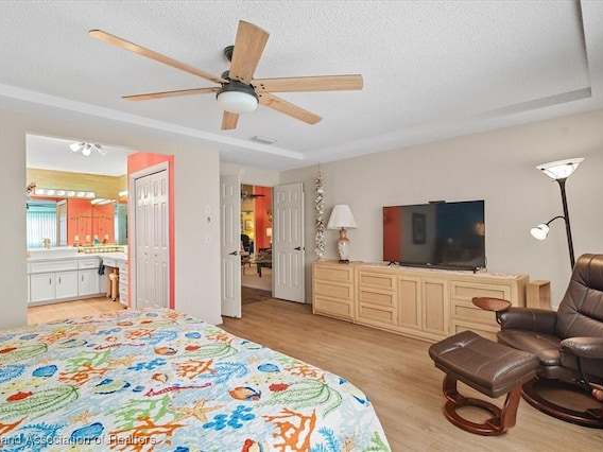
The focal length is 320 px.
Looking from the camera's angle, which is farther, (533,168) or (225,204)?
(225,204)

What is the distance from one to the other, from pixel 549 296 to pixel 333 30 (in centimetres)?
330

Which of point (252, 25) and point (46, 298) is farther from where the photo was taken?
point (46, 298)

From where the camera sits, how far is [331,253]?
5.33m

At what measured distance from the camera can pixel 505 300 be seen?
9.46ft

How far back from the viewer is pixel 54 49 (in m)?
2.10

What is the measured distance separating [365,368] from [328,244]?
2.59 meters

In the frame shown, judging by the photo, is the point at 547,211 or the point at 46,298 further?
the point at 46,298

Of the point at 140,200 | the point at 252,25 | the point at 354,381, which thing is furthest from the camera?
the point at 140,200

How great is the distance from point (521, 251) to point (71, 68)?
452 centimetres

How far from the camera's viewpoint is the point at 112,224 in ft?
23.0

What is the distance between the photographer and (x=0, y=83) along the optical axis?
2559 mm

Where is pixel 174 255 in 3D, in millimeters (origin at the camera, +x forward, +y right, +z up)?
(4034, -1617, -374)

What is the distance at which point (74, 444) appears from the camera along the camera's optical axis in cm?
93

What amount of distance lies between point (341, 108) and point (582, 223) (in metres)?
2.64

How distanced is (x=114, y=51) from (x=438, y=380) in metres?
3.58

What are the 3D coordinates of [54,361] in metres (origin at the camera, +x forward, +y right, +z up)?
(1.53, -1.20, -0.66)

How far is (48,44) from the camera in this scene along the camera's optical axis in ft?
6.69

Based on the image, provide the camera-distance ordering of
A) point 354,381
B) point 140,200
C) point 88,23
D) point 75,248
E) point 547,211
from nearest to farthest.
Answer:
1. point 88,23
2. point 354,381
3. point 547,211
4. point 140,200
5. point 75,248

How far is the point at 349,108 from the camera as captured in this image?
10.5 ft

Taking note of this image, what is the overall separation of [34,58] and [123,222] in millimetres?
5202

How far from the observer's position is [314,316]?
15.8 ft

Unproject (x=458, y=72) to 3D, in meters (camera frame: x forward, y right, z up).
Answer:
(2.45, 1.22, 1.19)
